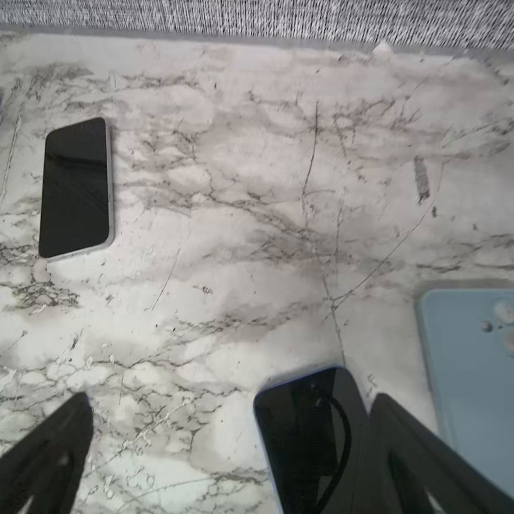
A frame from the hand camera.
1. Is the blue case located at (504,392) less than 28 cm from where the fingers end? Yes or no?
yes
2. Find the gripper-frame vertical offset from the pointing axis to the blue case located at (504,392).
down: 7.6 cm
